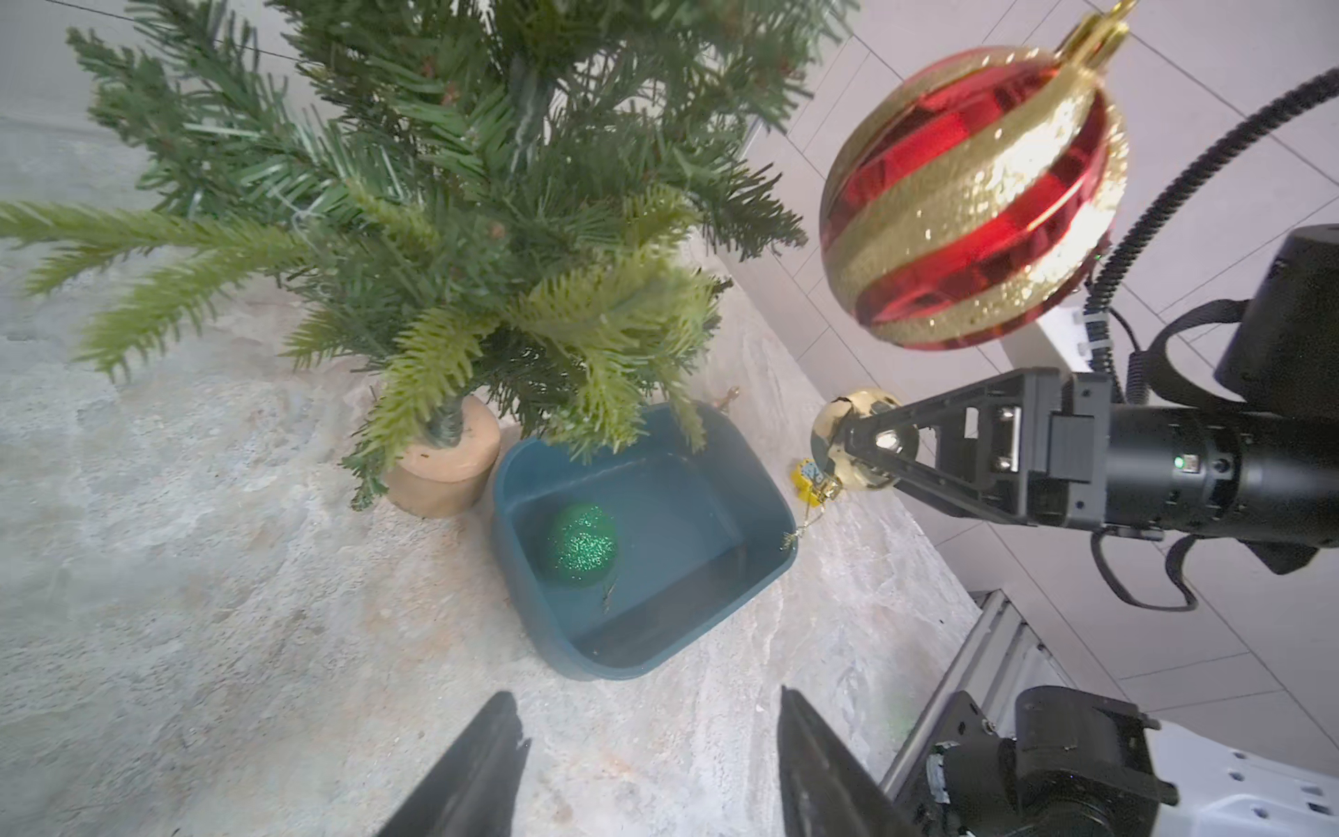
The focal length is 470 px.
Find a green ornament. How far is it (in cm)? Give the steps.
Pixel: (583, 545)
Edge pixels: (549, 544), (616, 544)
Apparent span = 616 − 549 = 67 px
Real span ≈ 4.8 cm
Depth = focal length × real span ÷ apparent span = 470 × 4.8 ÷ 67 = 33.7 cm
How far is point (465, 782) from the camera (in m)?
0.07
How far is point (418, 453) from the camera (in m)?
0.29
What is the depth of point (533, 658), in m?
0.31
